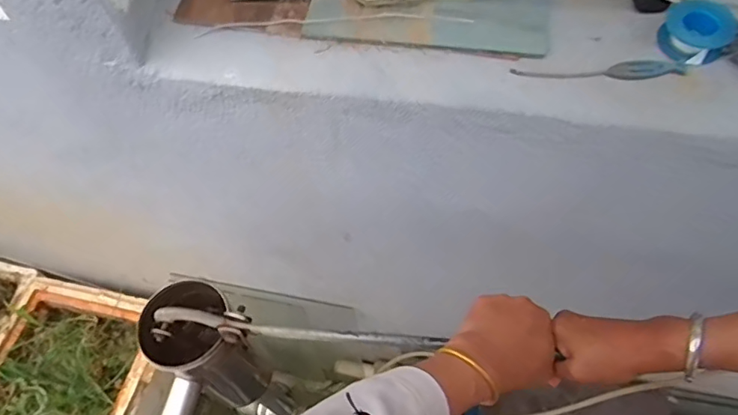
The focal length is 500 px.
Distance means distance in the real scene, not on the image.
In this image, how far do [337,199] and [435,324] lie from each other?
1.011 ft

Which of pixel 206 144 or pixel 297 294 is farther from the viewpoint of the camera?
pixel 297 294

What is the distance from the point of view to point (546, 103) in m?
0.42

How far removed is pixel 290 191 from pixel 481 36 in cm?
28.7

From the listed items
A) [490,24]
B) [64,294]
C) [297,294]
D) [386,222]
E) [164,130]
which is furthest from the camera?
[64,294]

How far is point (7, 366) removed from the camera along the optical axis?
3.052 feet

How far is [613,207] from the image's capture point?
50.7 cm

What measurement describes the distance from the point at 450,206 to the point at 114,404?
73.1 centimetres

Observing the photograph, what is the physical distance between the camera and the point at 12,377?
92.8cm

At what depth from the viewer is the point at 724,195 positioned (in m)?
0.44

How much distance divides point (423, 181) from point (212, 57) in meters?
0.24

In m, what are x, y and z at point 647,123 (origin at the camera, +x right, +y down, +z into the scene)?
(0.220, -0.066, 0.399)

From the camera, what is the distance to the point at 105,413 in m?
0.92

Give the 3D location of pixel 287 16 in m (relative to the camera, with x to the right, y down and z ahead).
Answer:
(-0.080, -0.188, 0.499)

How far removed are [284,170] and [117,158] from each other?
229 mm

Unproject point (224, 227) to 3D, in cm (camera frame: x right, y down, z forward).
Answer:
(-21.5, 2.9, 75.0)

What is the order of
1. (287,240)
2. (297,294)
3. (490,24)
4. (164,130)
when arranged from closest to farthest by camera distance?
(490,24), (164,130), (287,240), (297,294)

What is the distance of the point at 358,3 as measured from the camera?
19.22 inches

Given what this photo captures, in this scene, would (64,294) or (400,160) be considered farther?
(64,294)

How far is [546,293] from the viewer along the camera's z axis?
65.1 centimetres

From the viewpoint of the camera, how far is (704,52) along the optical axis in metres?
0.40

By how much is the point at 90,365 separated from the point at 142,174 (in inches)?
19.66

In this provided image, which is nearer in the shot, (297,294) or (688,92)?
(688,92)
